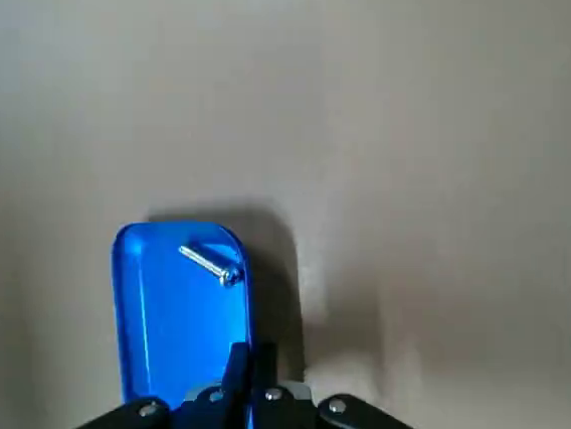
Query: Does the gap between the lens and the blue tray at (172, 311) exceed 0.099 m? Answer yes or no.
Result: Yes.
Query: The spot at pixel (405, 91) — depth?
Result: 0.135 m.
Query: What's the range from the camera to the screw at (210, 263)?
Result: 0.162 m.
